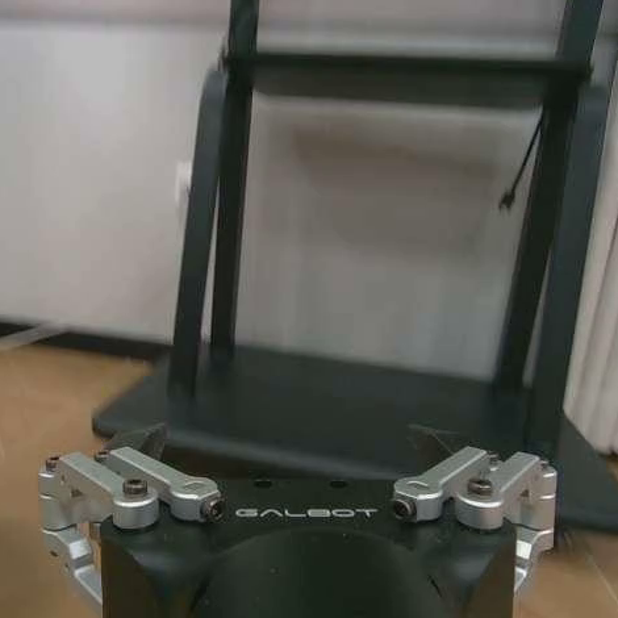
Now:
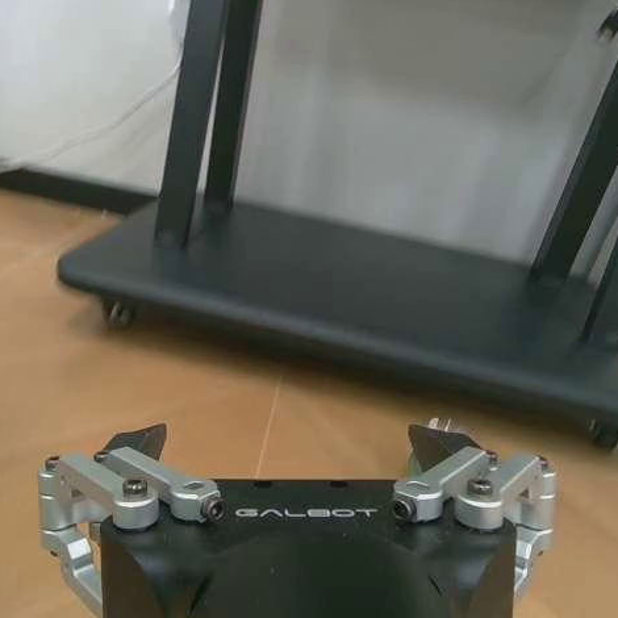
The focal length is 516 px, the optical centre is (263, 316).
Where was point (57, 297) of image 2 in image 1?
[91, 441]
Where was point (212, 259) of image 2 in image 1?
[213, 403]
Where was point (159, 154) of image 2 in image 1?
[173, 310]
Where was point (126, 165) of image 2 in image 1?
[147, 320]
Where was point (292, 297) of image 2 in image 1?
[276, 431]
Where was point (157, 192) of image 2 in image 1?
[171, 343]
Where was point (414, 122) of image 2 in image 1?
[379, 271]
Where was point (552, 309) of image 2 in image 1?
[503, 423]
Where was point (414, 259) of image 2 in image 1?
[387, 386]
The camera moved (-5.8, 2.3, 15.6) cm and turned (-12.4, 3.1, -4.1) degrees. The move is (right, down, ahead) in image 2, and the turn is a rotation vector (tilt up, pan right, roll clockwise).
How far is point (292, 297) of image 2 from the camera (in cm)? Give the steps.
In image 1: (276, 431)
Lens distortion: small
Without the rotation = (276, 431) rotated by (12.4, -3.1, 4.1) degrees = (244, 317)
Disparity in x = 244 - 292 = -48 px
Pixels from centre = 244 - 263 = -19 px
Depth = (focal length * move right - pixels from centre * move ahead) / disparity = (516 * (-5.8) - (-19) * 15.6) / (-48) = (-2992.8 - (-296.4)) / (-48) = -2696.4 / (-48) = 56.2 cm
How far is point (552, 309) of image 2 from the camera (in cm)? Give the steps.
In image 1: (503, 423)
Lens distortion: small
Without the rotation = (503, 423) rotated by (12.4, -3.1, 4.1) degrees = (461, 324)
Disparity in x = 461 - 552 = -91 px
Pixels from centre = 461 - 263 = 198 px
Depth = (focal length * move right - pixels from centre * move ahead) / disparity = (516 * (-5.8) - 198 * 15.6) / (-91) = (-2992.8 - 3088.8) / (-91) = -6081.6 / (-91) = 66.8 cm
